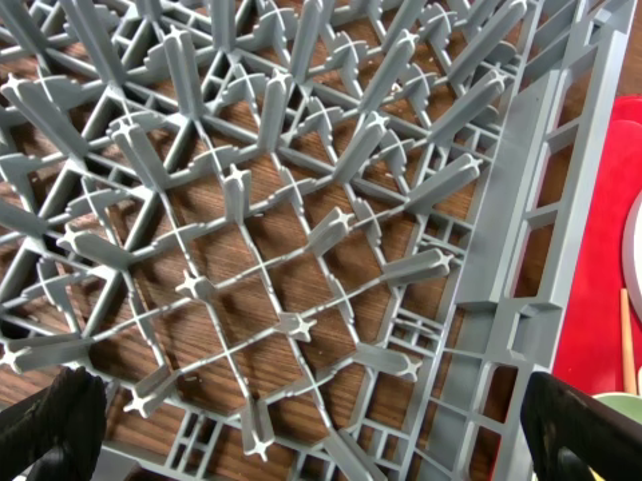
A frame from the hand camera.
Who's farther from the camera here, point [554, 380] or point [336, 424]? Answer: The more distant is point [336, 424].
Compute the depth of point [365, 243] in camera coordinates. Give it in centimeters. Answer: Maybe 29.4 cm.
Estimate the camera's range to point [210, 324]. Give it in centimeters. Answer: 26.7 cm or so.
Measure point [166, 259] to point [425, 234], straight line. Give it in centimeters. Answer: About 16.9 cm.
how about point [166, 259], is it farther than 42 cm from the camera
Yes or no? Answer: no
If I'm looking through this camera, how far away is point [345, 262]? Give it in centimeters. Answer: It's roughly 29.0 cm from the lens.
